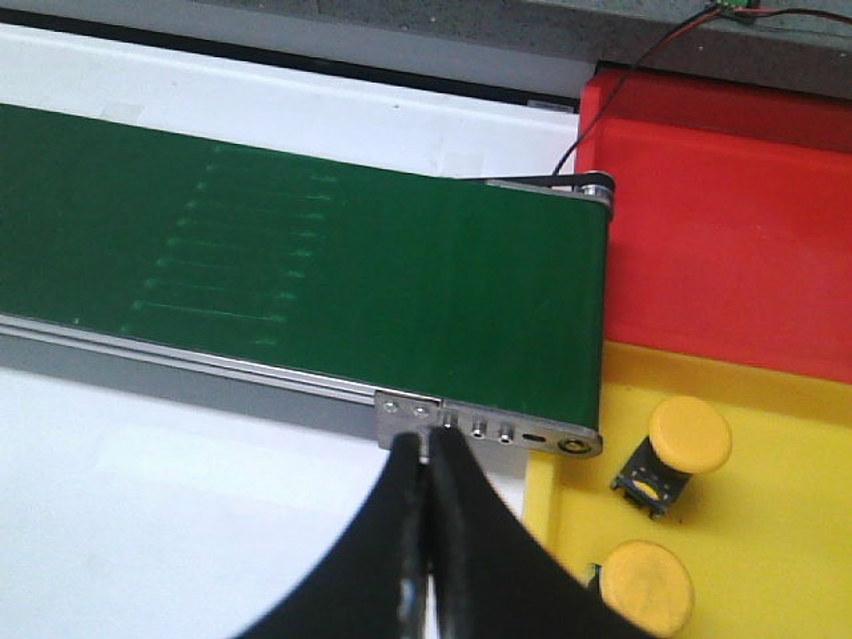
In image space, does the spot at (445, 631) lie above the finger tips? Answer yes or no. no
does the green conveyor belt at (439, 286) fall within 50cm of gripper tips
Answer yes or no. yes
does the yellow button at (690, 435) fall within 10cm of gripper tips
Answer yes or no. no
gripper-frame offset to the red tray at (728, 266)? right 20.9cm / down 6.7cm / forward 34.6cm
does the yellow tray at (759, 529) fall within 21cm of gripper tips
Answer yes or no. no
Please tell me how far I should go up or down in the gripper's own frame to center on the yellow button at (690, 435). down 9.5cm
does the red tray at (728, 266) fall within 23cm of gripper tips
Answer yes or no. no
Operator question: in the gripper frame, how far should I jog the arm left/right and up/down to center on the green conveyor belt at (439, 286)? right 0.5cm / down 4.7cm
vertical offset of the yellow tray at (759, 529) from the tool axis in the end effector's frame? down 17.0cm
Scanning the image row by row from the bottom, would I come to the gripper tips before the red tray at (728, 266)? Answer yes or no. yes
